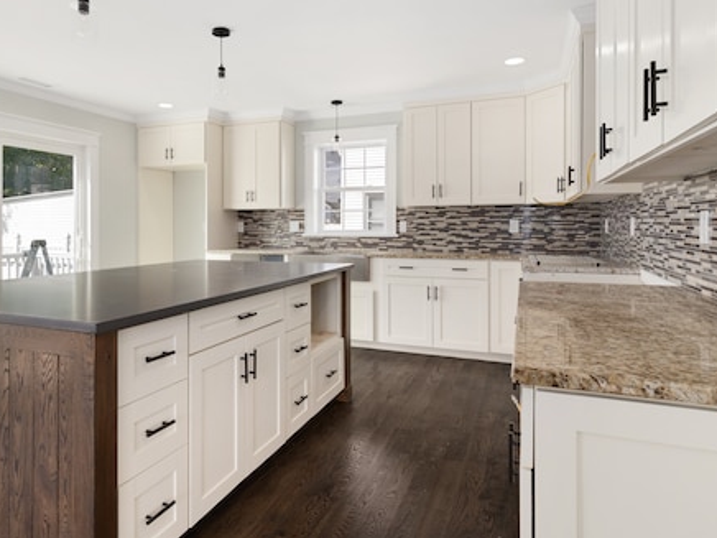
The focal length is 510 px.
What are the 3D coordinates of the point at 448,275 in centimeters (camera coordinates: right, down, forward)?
(75, 5, 446)

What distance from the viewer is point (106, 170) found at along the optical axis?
4.92m

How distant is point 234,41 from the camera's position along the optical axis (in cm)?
322

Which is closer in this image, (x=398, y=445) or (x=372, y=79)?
(x=398, y=445)

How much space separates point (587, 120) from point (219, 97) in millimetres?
2086

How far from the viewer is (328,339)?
3.09m

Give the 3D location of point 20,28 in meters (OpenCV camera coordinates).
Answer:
(-2.08, -1.48, 2.85)

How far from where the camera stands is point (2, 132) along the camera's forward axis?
155 inches

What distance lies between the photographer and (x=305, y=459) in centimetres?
250

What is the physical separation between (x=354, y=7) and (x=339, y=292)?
5.53ft

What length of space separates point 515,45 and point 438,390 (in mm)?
2435

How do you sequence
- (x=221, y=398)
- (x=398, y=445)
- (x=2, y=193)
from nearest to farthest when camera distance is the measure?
(x=221, y=398)
(x=398, y=445)
(x=2, y=193)

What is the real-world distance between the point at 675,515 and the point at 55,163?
16.8ft

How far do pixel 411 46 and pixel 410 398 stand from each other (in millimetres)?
2379

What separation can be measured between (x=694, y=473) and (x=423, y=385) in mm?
2861

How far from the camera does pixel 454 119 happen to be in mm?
4630

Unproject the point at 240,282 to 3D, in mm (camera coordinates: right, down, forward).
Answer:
(-527, 57, 2210)

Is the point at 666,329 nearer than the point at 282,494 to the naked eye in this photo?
Yes

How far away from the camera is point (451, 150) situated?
4.67 m

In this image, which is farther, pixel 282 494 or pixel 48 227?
pixel 48 227

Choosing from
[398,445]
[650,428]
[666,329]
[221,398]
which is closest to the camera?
[650,428]

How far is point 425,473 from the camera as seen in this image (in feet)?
7.97

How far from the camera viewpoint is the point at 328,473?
238 cm
